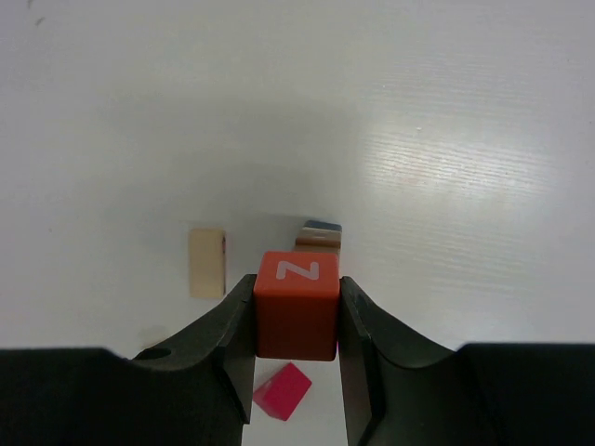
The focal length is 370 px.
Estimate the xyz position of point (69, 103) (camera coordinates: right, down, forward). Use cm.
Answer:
(-20.5, -10.8, 31.5)

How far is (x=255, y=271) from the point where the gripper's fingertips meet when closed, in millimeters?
183

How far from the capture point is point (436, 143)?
11.31 inches

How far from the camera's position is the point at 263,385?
0.344 m

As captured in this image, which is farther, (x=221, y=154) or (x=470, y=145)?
(x=221, y=154)

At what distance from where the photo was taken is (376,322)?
0.301 ft

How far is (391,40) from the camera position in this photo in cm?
27.6

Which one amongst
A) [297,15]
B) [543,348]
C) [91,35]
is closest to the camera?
[543,348]

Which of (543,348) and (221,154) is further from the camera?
(221,154)

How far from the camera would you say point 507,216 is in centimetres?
29.2

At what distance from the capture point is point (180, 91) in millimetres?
302

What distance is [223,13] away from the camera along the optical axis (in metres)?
0.286

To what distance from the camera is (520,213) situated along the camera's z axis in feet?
0.952

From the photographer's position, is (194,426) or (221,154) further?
(221,154)

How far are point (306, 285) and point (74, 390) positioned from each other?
0.304 feet

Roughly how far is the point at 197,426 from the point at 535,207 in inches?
12.08

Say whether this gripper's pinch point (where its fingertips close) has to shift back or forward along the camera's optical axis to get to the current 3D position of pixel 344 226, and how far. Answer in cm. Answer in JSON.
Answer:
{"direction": "forward", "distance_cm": 16.0}

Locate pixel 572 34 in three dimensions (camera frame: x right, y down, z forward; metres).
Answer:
(0.193, -0.139, 0.262)

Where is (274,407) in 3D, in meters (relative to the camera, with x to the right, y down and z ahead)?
(-0.026, 0.158, 0.319)

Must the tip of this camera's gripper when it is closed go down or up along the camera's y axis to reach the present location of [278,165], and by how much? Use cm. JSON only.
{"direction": "up", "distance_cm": 7.3}

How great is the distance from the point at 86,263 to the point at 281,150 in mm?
215

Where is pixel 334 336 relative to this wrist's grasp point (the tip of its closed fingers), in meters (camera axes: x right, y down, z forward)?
(0.013, 0.016, -0.023)

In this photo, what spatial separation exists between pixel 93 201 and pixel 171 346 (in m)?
0.306

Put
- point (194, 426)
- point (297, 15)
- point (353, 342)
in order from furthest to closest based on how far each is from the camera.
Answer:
point (297, 15) → point (353, 342) → point (194, 426)

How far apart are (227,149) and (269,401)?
0.222 metres

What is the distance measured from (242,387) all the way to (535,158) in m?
0.284

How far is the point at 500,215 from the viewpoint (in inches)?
11.50
